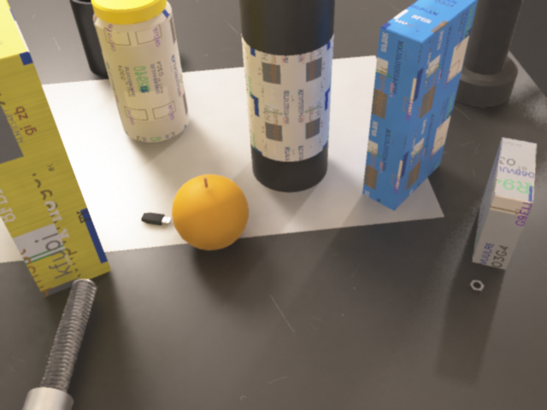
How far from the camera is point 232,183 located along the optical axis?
498mm

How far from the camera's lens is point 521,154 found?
471mm

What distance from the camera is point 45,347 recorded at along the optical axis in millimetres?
454

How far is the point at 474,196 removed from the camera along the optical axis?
55.2 cm

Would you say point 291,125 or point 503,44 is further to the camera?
point 503,44

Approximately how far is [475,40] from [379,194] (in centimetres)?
21.0

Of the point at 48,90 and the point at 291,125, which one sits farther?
the point at 48,90

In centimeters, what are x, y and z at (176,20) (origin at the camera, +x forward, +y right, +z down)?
(80.7, -13.4, -25.5)

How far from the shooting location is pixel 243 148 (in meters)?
0.612

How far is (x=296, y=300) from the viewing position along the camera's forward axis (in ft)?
1.565

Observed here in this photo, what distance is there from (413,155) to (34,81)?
12.17 inches

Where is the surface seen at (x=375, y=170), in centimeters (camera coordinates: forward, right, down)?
(52.7, 9.2, -3.1)

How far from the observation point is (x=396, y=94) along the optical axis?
46.0 centimetres

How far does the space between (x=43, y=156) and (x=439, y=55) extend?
0.991 feet

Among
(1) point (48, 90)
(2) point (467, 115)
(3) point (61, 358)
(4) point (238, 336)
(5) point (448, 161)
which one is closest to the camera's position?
(3) point (61, 358)

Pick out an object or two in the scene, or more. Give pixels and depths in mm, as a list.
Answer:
- plug [155,219]: 537 mm

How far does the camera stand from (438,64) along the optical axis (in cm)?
45.8

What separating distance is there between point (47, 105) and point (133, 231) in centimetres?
18.1
